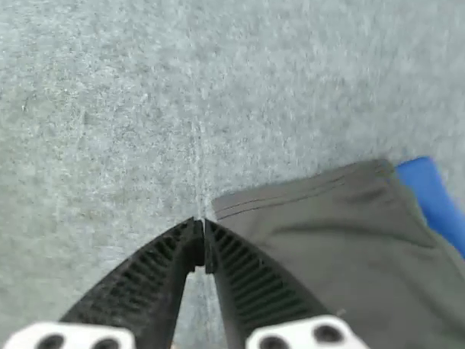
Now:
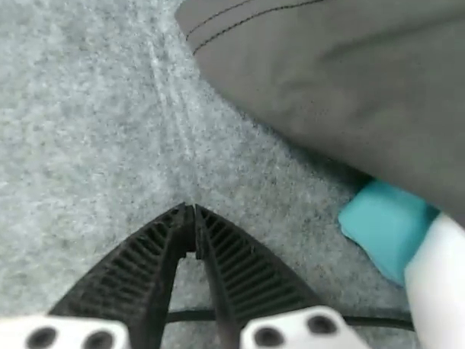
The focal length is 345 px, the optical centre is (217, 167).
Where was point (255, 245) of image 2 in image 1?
on the gripper
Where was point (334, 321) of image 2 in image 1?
on the gripper
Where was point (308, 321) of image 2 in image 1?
on the gripper
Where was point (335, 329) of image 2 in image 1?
on the gripper
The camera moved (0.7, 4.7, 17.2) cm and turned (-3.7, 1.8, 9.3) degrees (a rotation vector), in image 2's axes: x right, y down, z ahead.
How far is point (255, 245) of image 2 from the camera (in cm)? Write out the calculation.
Match in image 1: it moves with the camera, so can't triangulate
Estimated depth ≈ 10.7 cm
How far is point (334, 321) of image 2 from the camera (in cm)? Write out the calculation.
Match in image 1: it moves with the camera, so can't triangulate
Estimated depth ≈ 7.8 cm
